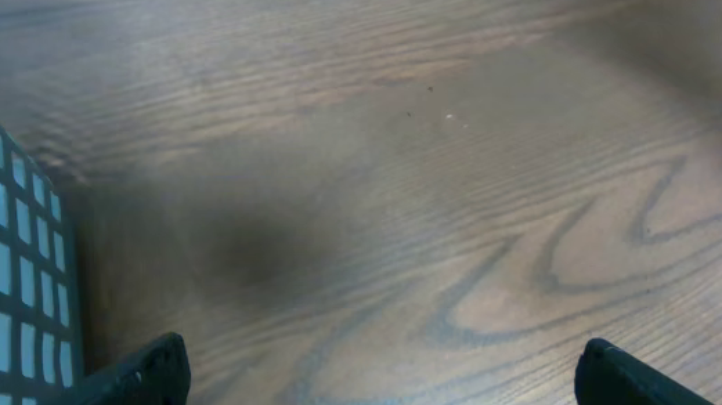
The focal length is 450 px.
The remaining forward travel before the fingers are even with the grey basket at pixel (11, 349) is 0.081 m.
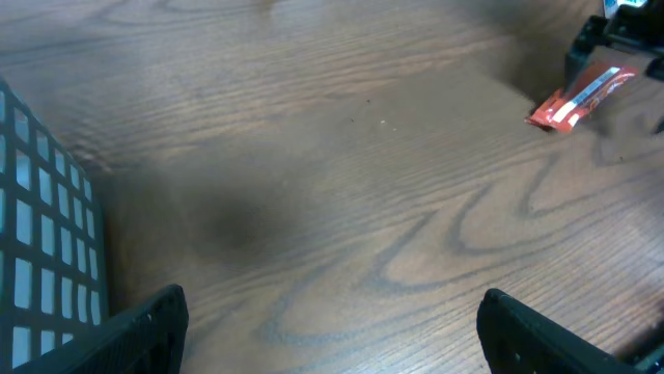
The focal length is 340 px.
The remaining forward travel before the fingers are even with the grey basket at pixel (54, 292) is 0.083 m.
